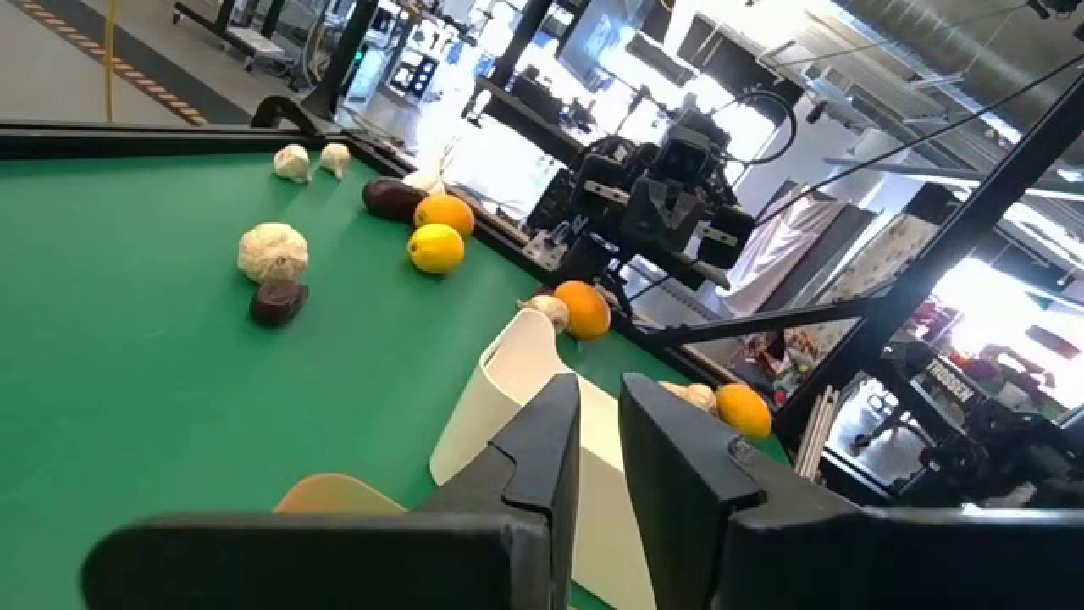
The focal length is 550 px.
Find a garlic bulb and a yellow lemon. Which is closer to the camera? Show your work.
Garlic bulb: at (273, 248), depth ≈ 37.3 cm
Yellow lemon: at (434, 246), depth ≈ 54.7 cm
Depths: 37.3 < 54.7
Closer: garlic bulb
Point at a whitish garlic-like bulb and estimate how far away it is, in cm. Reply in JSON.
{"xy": [336, 153], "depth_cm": 63.3}
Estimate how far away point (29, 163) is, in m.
0.357
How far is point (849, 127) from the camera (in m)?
4.577
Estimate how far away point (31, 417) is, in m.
0.225
